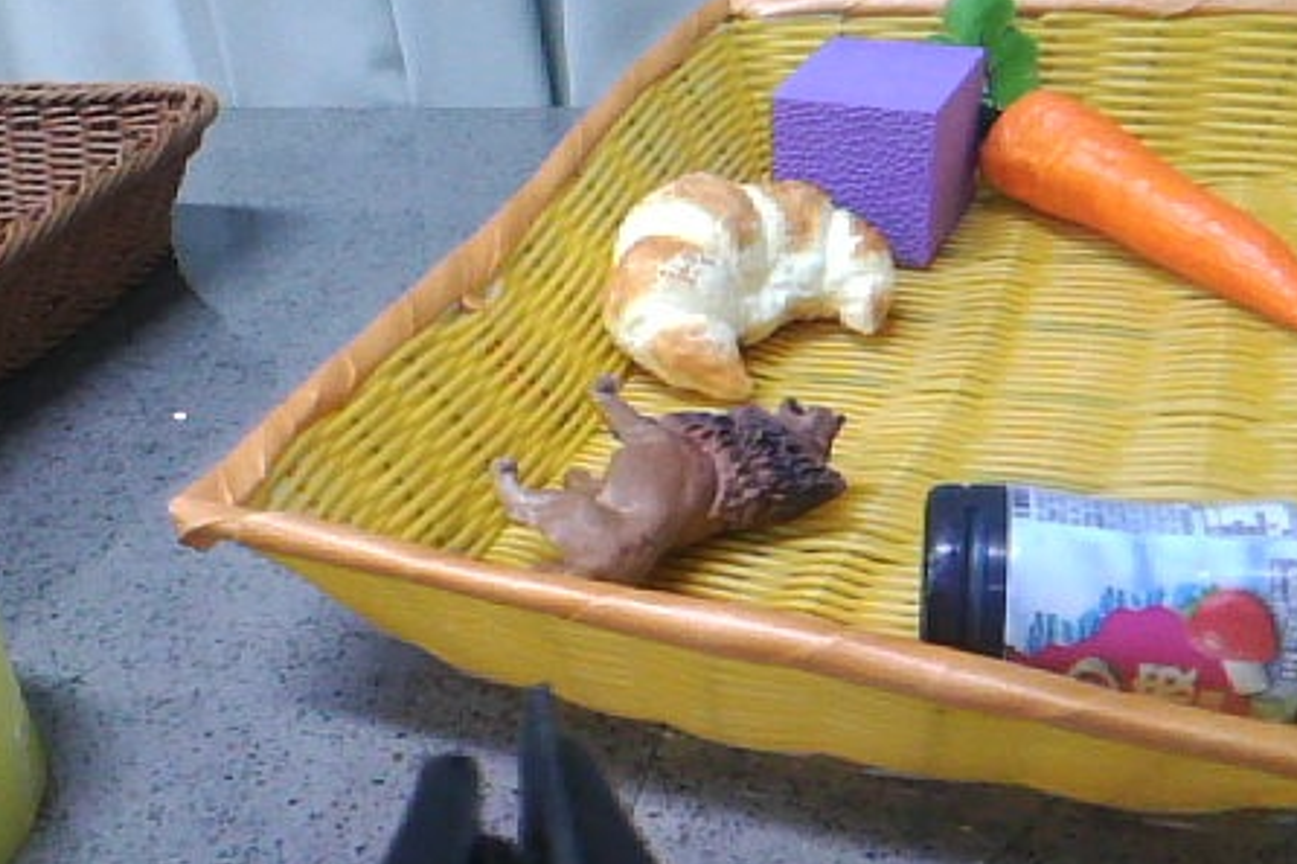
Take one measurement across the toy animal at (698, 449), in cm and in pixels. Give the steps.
Actual size ~ 8.9 cm
Opposite edges: (519, 522), (810, 404)
Apparent size = sqrt((810 - 519)**2 + (522 - 404)**2) = 314 px
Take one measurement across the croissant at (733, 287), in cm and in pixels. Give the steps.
Actual size ~ 9.5 cm
Opposite edges: (608, 270), (887, 308)
Apparent size = sqrt((887 - 608)**2 + (308 - 270)**2) = 282 px
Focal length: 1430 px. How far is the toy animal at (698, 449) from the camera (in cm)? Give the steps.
Distance from the camera = focal length * actual size / apparent size = 1430 * 8.9 / 314 = 40.5 cm
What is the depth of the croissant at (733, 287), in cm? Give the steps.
Distance from the camera = focal length * actual size / apparent size = 1430 * 9.5 / 282 = 48.2 cm
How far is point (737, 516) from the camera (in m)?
0.386
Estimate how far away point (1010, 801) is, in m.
0.321
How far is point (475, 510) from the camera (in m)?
0.412
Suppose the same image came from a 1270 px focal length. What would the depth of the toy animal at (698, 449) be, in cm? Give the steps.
Distance from the camera = focal length * actual size / apparent size = 1270 * 8.9 / 314 = 36.0 cm
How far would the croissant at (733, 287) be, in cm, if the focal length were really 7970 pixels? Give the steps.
Distance from the camera = focal length * actual size / apparent size = 7970 * 9.5 / 282 = 268.5 cm
